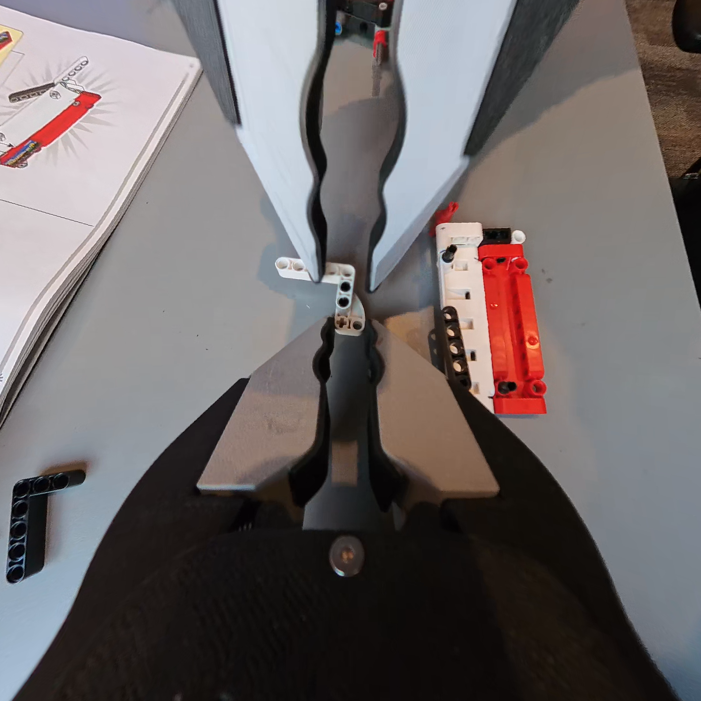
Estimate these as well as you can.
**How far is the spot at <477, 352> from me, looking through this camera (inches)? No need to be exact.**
Around 6 in

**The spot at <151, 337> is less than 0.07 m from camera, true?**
No

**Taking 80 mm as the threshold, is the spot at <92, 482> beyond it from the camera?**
Yes

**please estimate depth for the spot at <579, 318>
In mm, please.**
Around 158 mm

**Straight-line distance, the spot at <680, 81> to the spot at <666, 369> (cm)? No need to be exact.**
Around 176 cm

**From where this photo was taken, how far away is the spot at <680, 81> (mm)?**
Around 1103 mm

